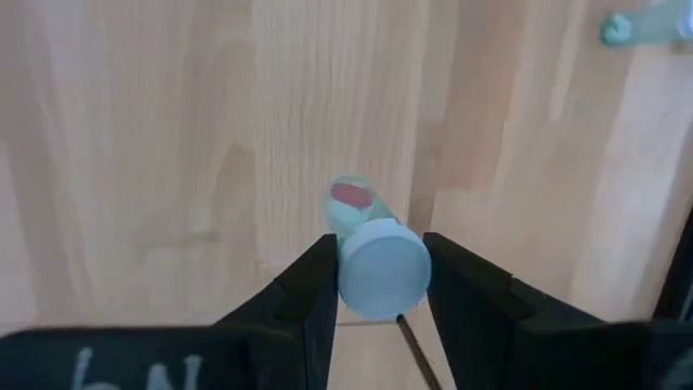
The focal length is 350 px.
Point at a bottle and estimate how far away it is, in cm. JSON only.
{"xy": [383, 280], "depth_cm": 8.7}
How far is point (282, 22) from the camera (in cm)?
17.9
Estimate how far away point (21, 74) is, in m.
0.20
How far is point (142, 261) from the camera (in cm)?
19.9
